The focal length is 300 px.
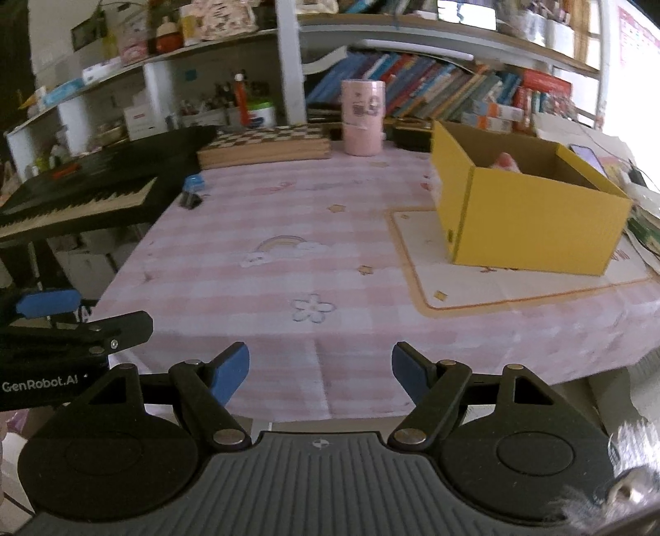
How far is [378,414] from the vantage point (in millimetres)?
366

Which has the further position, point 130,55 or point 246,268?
point 130,55

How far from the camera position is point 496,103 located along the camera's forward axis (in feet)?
2.124

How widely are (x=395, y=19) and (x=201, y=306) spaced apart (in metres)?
0.723

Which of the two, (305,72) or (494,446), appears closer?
(494,446)

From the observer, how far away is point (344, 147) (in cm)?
62.2

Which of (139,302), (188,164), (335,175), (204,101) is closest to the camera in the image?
(139,302)

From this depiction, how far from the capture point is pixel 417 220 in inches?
15.62

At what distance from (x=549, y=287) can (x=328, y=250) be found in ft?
0.873

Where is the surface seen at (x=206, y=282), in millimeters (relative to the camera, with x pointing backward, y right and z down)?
(-325, -123, 10)

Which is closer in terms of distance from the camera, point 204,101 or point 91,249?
point 204,101

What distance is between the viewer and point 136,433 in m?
0.051

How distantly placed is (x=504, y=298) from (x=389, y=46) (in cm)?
66.5

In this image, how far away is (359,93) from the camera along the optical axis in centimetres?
52.2

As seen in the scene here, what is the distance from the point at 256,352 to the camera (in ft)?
0.915

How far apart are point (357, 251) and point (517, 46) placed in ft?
2.549

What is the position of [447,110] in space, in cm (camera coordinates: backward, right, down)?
(-70.9, 35.7, -45.0)

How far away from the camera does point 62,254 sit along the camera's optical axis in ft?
3.336

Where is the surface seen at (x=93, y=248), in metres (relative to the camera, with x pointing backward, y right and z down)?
(-0.985, -0.888, -0.101)

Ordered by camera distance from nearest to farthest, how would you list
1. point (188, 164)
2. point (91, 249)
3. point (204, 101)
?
1. point (188, 164)
2. point (204, 101)
3. point (91, 249)

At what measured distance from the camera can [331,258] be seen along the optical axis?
34.4cm

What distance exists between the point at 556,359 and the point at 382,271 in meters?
0.258

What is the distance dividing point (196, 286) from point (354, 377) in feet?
0.640
